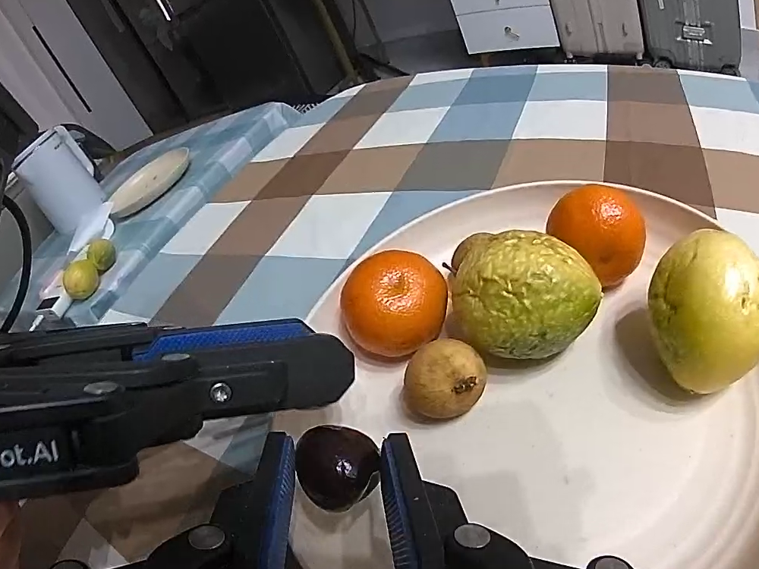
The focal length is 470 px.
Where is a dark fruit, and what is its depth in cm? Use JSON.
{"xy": [336, 460], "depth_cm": 12.1}
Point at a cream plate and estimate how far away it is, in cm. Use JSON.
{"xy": [159, 175], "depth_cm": 79.3}
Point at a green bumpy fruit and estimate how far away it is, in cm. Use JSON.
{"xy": [526, 295], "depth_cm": 13.7}
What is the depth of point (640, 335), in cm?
14.9
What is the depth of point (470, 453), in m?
0.152
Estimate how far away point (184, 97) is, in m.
2.305
